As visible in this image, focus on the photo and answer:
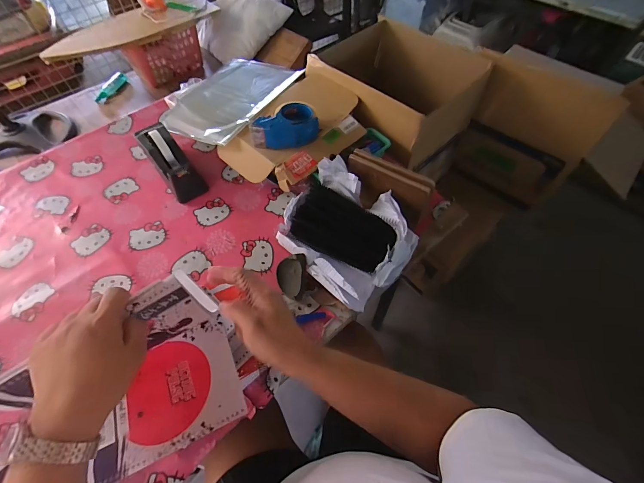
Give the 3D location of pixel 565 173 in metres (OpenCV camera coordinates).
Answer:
(0.730, -0.203, 0.941)

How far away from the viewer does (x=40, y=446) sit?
24.0cm

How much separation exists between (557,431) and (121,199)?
1398 millimetres

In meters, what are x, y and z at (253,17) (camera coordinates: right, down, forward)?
(-0.341, -1.115, 1.560)

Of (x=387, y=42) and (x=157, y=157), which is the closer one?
(x=157, y=157)

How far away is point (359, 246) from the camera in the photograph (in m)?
0.662

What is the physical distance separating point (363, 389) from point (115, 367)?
9.64 inches

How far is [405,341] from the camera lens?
57.17 inches

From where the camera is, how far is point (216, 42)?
1655 millimetres

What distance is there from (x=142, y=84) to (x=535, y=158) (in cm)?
180.7

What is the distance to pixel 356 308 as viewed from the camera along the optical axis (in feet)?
1.908

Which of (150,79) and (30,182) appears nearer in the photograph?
(30,182)

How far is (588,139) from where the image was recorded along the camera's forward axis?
0.832 meters

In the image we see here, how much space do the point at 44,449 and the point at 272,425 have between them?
0.426 m

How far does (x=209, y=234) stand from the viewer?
72.7 cm

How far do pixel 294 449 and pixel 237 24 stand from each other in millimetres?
1825

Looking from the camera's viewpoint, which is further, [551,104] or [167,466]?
[551,104]

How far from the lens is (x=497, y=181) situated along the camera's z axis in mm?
1147

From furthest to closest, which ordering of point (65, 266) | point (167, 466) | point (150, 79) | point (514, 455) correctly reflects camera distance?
point (150, 79)
point (65, 266)
point (167, 466)
point (514, 455)

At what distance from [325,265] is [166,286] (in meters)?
0.320

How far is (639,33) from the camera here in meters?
1.178

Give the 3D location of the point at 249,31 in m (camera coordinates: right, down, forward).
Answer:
(-0.359, -1.041, 1.555)

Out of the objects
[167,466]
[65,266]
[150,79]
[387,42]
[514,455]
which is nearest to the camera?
[514,455]
